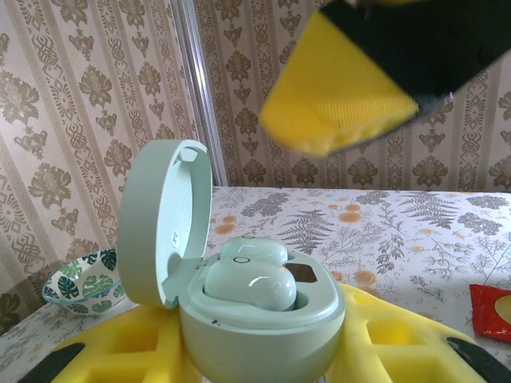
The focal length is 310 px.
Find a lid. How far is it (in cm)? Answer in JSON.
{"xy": [148, 213], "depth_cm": 5.5}
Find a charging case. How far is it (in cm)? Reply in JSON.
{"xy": [236, 342], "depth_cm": 5.7}
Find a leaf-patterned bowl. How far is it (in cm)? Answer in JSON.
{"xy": [85, 286], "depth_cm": 46.3}
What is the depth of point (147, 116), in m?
0.67
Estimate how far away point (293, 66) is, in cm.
11.1
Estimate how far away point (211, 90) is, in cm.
80.7
